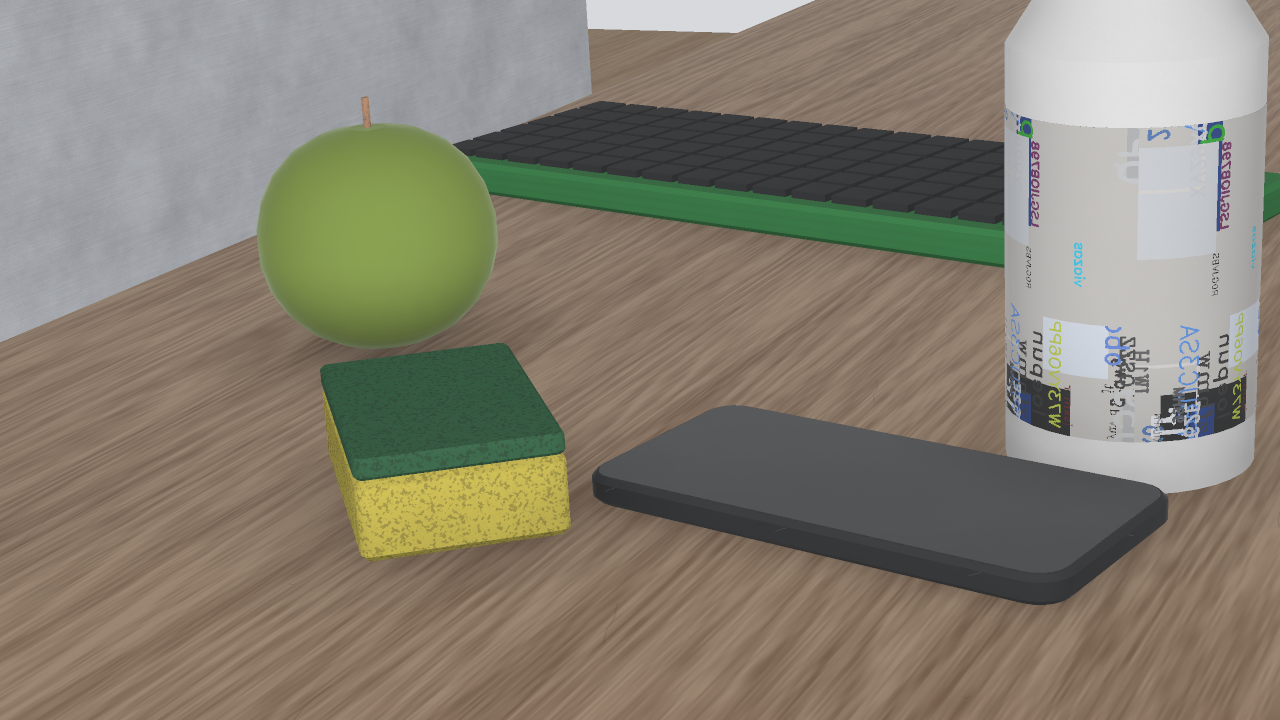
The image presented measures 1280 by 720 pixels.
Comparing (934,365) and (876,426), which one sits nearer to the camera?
(876,426)

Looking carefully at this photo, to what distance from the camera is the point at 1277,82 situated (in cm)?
109.2

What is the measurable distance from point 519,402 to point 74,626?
0.133 meters

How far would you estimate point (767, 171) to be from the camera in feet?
2.926

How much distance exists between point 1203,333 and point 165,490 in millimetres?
295

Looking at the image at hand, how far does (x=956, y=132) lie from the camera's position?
3.352ft

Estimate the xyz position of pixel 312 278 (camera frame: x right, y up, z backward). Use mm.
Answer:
(-107, 27, -708)

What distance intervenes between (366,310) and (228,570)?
6.39 inches

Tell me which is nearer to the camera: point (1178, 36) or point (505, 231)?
point (1178, 36)

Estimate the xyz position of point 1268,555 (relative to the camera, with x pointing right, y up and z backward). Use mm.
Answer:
(157, -49, -539)

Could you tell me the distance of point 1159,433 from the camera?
575 millimetres

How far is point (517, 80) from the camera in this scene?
166.7 cm

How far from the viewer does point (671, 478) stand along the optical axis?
589 mm

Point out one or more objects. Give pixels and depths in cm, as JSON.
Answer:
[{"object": "phone", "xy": [887, 501], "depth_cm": 56.5}]

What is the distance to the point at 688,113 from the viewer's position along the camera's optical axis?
1.014 meters

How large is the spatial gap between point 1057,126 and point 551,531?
6.69 inches

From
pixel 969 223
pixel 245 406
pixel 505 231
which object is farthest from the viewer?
pixel 505 231

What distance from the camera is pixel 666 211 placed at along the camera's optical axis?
35.02 inches
